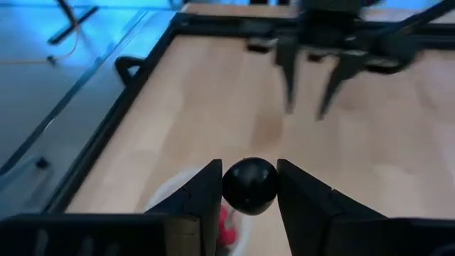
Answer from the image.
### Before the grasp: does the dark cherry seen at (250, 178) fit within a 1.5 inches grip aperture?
yes

